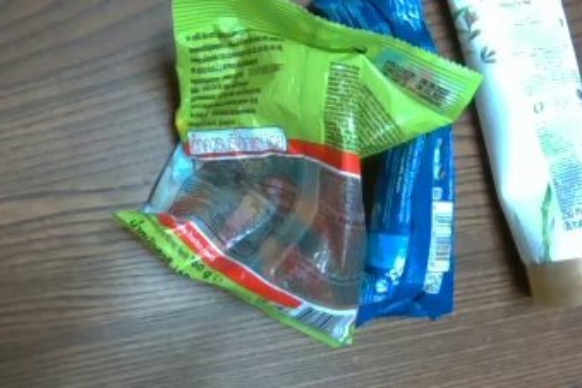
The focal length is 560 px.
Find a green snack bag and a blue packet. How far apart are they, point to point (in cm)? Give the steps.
Green snack bag: pixel (308, 91), depth ≈ 24.6 cm
Blue packet: pixel (411, 229), depth ≈ 28.0 cm
Difference in the image plane ≈ 8.3 cm
Depth difference = 28.0 - 24.6 = 3.4 cm
Total distance = sqrt(difference in the image plane^2 + depth difference^2) = sqrt(8.3^2 + 3.4^2) = 9.0 cm
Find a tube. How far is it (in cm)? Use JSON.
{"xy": [555, 196], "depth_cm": 29.6}
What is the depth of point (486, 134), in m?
0.32
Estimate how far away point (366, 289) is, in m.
0.29
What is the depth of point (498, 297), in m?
0.33
